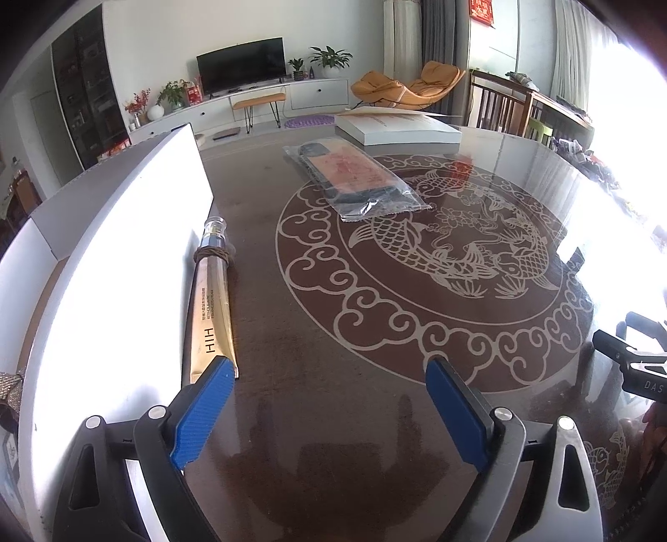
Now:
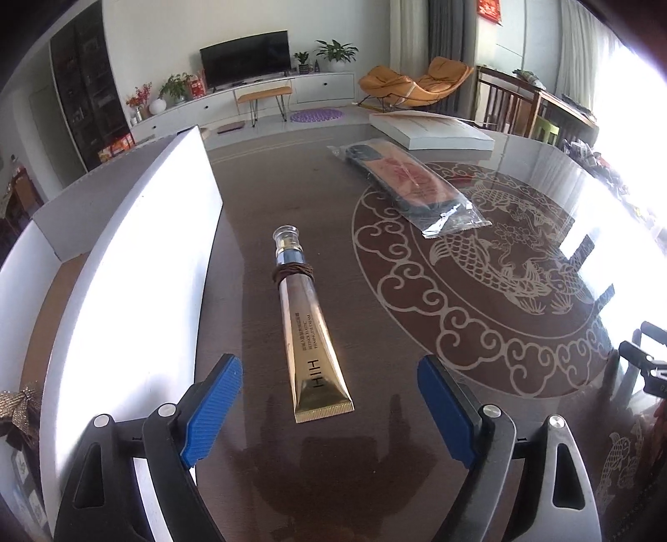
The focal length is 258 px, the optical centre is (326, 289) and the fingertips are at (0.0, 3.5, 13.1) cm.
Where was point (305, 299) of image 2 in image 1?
[212, 277]
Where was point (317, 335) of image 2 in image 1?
[215, 307]
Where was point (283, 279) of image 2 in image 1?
[200, 260]
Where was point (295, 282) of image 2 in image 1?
[208, 263]
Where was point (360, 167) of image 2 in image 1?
[304, 163]
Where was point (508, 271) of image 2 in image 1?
[442, 253]
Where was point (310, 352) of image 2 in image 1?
[207, 322]
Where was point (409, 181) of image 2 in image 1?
[347, 173]
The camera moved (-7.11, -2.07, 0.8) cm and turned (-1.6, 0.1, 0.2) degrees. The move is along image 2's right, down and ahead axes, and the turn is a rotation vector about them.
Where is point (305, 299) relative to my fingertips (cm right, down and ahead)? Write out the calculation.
In image 1: (212, 277)
Lens distortion: too large to triangulate
Estimated depth ≈ 17.0 cm
Right of the camera = (x − centre x) × depth ÷ focal length = (305 − 326) × 17.0 ÷ 258 = -1.4 cm
Down from the camera = (y − centre y) × depth ÷ focal length = (299 − 289) × 17.0 ÷ 258 = 0.7 cm
Offset = (right, down, depth) − fingertips = (-1.4, 0.7, 17.0) − (0.0, 3.5, 13.1) = (-1.4, -2.8, 3.9) cm
Between the fingers? no
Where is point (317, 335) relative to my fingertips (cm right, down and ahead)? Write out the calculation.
In image 1: (215, 307)
Lens distortion: too large to triangulate
Estimated depth ≈ 15.8 cm
Right of the camera = (x − centre x) × depth ÷ focal length = (317 − 326) × 15.8 ÷ 258 = -0.6 cm
Down from the camera = (y − centre y) × depth ÷ focal length = (335 − 289) × 15.8 ÷ 258 = 2.8 cm
Offset = (right, down, depth) − fingertips = (-0.6, 2.8, 15.8) − (0.0, 3.5, 13.1) = (-0.6, -0.7, 2.7) cm
Between the fingers? no
